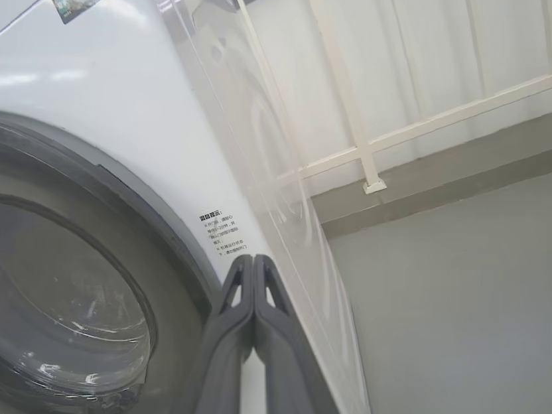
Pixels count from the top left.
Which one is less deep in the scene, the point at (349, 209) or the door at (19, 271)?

the door at (19, 271)

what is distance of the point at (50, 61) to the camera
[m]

approximately 0.250 meters

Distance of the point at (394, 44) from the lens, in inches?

approximately 44.2 inches

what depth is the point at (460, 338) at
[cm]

approximately 65.2 centimeters

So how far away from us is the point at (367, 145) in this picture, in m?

approximately 1.203 meters

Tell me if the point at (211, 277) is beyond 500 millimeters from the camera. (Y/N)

N

